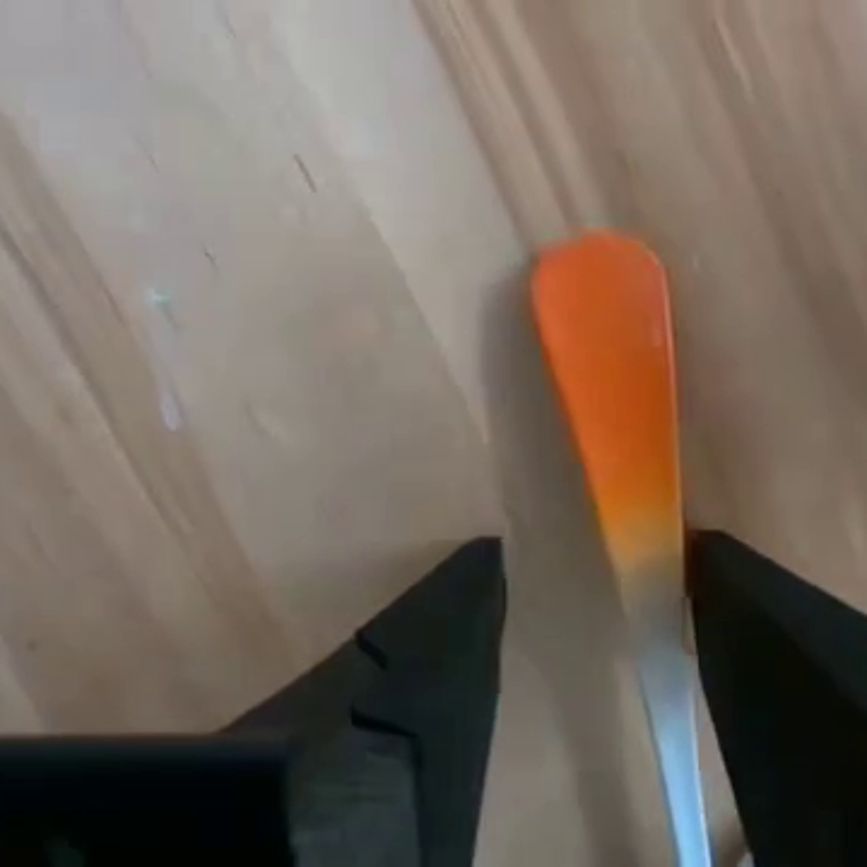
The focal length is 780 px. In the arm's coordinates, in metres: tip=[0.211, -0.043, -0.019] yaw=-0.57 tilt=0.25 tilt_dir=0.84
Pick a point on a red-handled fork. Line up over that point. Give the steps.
Red-handled fork: pixel (615, 388)
Spot straight below the gripper: (595, 568)
Error right in the picture ≈ 0.000 m
Error up in the picture ≈ 0.025 m
Picture right, in the arm's axes = (cos(yaw), sin(yaw)) = (cos(-0.57), sin(-0.57)) = (0.842, -0.540)
Picture up, in the arm's axes = (-sin(yaw), cos(yaw)) = (0.540, 0.842)
Move = error right × picture right + error up × picture up = 0.000 × (0.842, -0.540) + 0.025 × (0.540, 0.842) = (0.014, 0.021) m
New position = tip + move = (0.211, -0.043) + (0.014, 0.021) = (0.225, -0.022) m
Distance to move = √(0.014² + 0.021²) = 0.025 m
Lined up before the move (within 0.02 m)? 0.025 ≥ 0.02, so no
